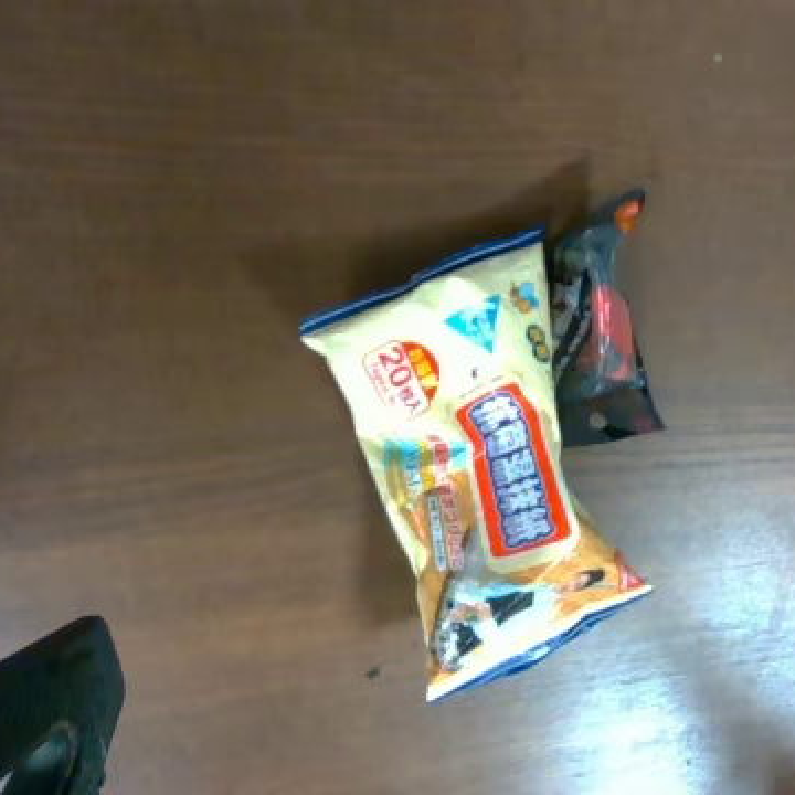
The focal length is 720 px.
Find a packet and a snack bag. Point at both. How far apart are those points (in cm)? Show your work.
Packet: pixel (599, 374), depth: about 38.4 cm
Snack bag: pixel (438, 350), depth: about 35.9 cm
Gap in the image plane: about 8.5 cm
Depth gap = 38.4 - 35.9 = 2.5 cm
Distance = sqrt(gap in the image plane^2 + depth gap^2) = sqrt(8.5^2 + 2.5^2) = 8.9 cm
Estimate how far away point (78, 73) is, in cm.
33.0
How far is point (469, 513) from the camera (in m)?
0.365
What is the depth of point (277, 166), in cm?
35.7
